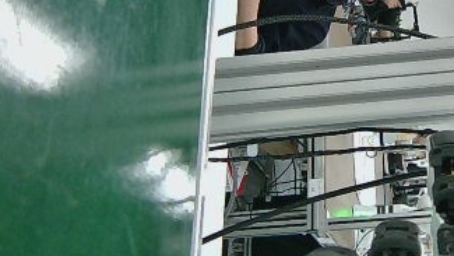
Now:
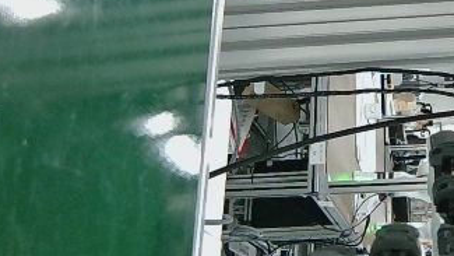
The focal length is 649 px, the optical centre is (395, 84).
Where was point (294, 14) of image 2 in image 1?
[287, 76]
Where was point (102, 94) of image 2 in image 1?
[93, 208]
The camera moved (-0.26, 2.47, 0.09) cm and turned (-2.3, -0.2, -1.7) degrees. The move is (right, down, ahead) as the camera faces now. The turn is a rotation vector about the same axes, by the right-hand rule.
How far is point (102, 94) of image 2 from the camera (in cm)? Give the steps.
Same point in image 1: (93, 208)
Lens distortion: small
Corrected for the turn = (93, 208) rotated by (2.3, 0.2, 1.7) degrees = (95, 172)
Shift in y = 172 − 94 = 78 px
Pixels from centre = 172 − 84 = 88 px
Depth = (focal length × move down − pixels from centre × move ahead) ÷ shift = (649 × 2.47 − 88 × 0.09) ÷ 78 = (1603.03 − 7.92) ÷ 78 = 1595.11 ÷ 78 = 20.5 cm
